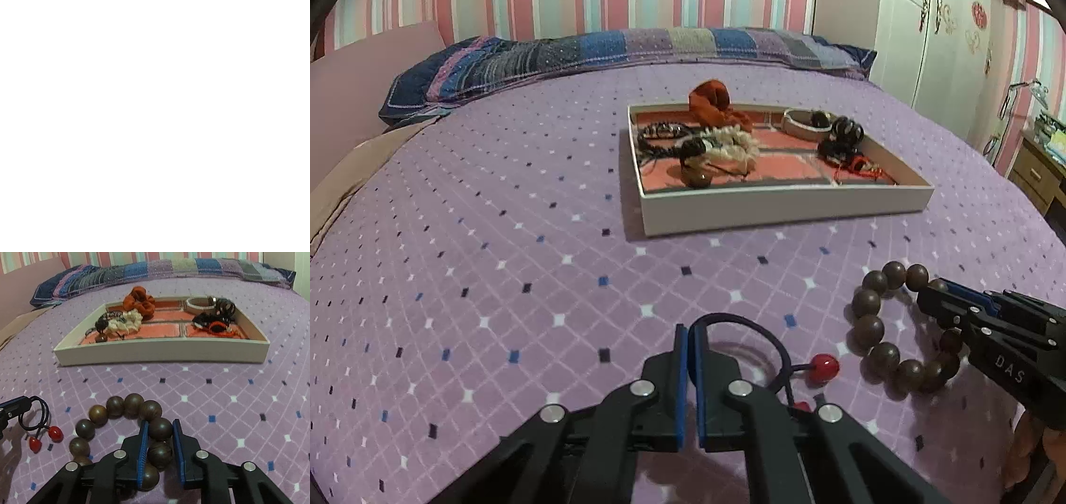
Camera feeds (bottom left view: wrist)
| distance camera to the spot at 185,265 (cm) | 82.1 |
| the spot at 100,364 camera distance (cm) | 22.3 |
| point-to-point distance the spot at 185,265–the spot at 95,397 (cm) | 103.1 |
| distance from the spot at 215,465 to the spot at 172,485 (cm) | 5.4 |
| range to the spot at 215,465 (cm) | 6.1 |
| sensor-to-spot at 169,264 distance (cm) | 83.7 |
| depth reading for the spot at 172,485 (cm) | 9.6 |
